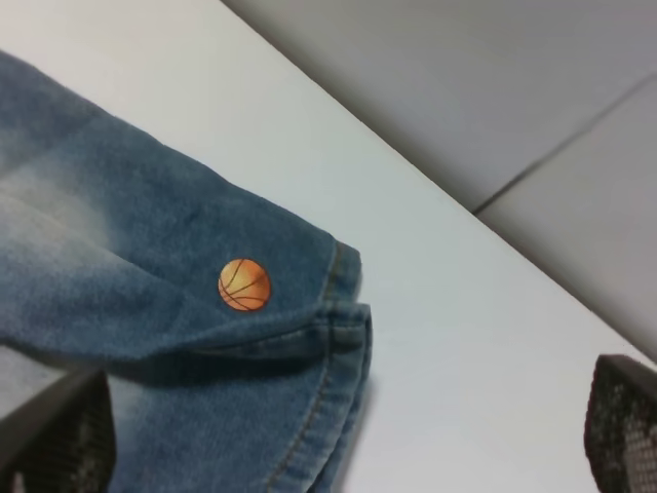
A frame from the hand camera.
> Give me the depth of the spot at (350, 203). I need it in centimeters.
Approx. 36.8 cm.
> Check whether the spot at (35, 332) lies at a greater depth than the spot at (632, 240).
Nope.
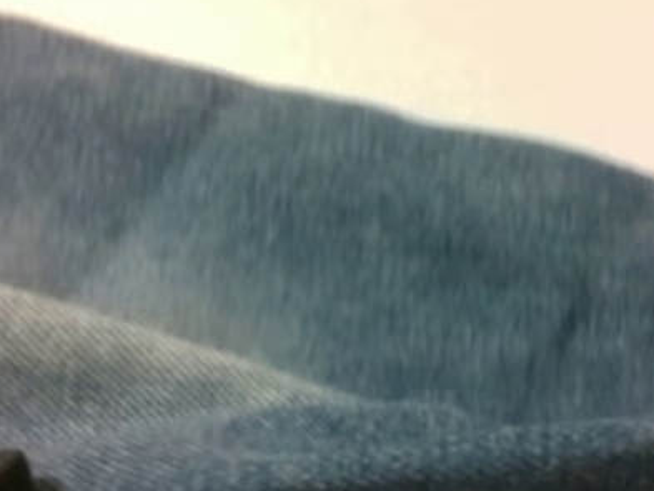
> Give me the depth of the spot at (287, 373). I need it in centimeters.
Approx. 15.3 cm.
> Check whether the spot at (445, 94) lies at a greater depth than the spot at (200, 386).
Yep.
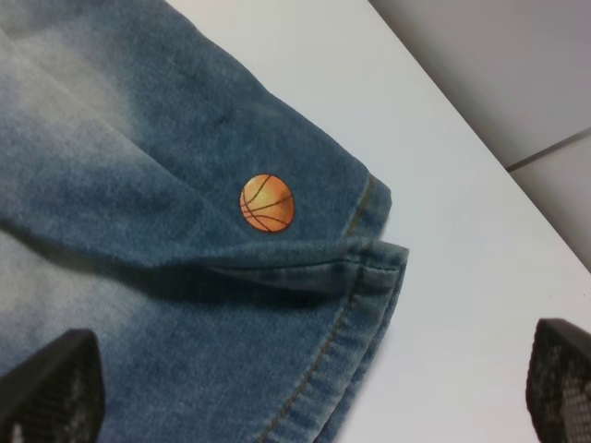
> Give me the depth of the spot at (546, 181). I need it in centimeters.
Approx. 33.3 cm.
> Check whether the spot at (427, 249) lies at a greater depth than the spot at (190, 333).
Yep.
